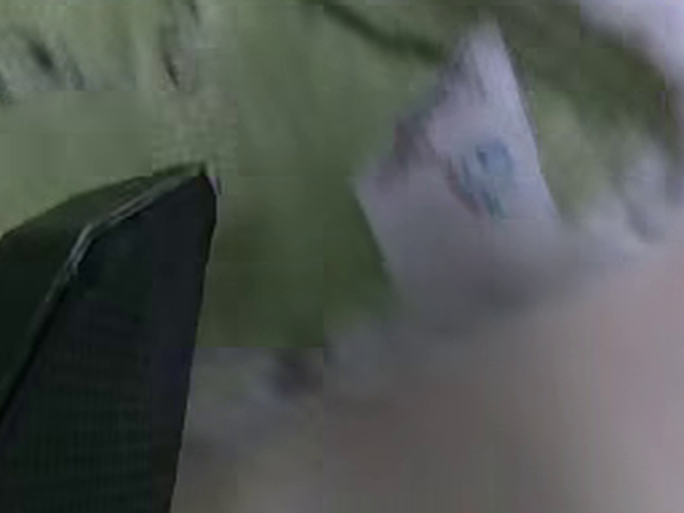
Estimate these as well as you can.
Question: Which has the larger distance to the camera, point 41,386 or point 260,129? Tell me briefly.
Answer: Farther: point 260,129

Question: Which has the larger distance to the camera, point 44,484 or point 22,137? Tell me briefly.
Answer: Farther: point 22,137

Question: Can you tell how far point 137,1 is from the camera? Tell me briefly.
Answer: 13.1 cm from the camera.

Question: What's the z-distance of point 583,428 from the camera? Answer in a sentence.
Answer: It's 13.8 cm away.

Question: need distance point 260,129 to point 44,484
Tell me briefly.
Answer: Around 6.6 cm, point to point.

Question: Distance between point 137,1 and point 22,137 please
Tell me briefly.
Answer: roughly 2.3 cm

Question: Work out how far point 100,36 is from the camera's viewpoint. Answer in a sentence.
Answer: I'd say 12.8 cm.

